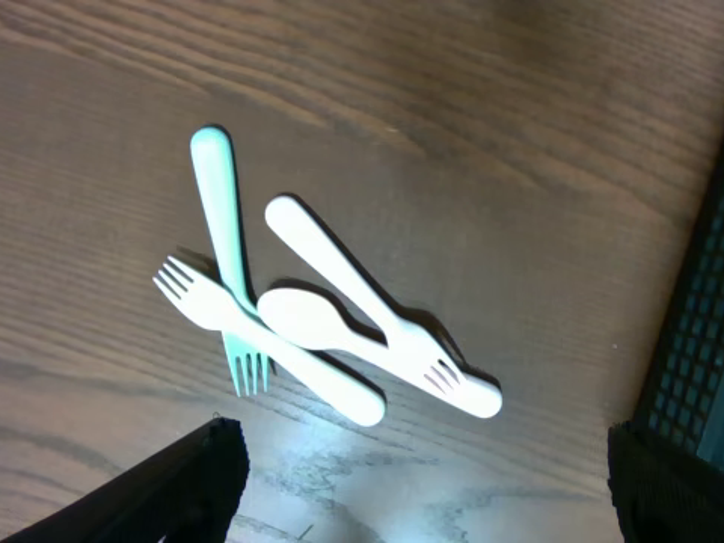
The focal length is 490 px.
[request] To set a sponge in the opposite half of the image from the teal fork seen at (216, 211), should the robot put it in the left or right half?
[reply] right
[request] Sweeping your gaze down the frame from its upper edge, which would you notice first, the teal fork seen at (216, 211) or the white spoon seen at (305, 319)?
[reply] the teal fork
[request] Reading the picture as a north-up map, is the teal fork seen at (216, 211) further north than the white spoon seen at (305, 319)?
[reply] yes
